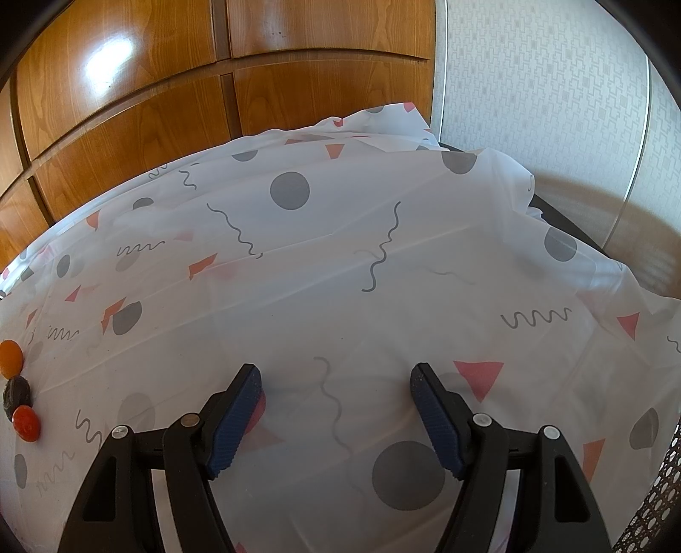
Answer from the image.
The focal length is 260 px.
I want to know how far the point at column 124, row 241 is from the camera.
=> It's about 8.3 inches away.
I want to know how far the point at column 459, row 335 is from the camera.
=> It's about 5.1 inches away.
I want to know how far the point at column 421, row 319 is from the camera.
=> It's about 5.4 inches away.
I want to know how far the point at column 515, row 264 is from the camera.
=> It's about 6.5 inches away.
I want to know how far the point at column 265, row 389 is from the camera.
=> It's about 4.5 inches away.
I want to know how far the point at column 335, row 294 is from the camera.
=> It's about 6.0 inches away.
